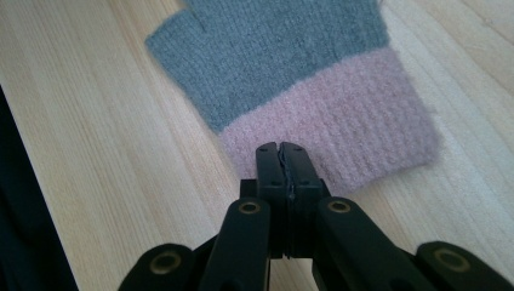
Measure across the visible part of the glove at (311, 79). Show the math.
Actual size ≈ 9.0 cm
Opposite edges: (210, 126), (387, 44)
Apparent size = √((387 - 210)² + (126 - 44)²) = 195 px
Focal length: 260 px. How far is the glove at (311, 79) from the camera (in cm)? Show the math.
Distance from the camera = focal length · actual size / apparent size = 260 · 9.0 / 195 = 12.0 cm
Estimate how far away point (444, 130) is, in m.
0.112
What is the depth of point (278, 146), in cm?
10.3
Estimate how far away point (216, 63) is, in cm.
12.9
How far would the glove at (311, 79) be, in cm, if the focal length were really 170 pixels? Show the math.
Distance from the camera = focal length · actual size / apparent size = 170 · 9.0 / 195 = 7.8 cm
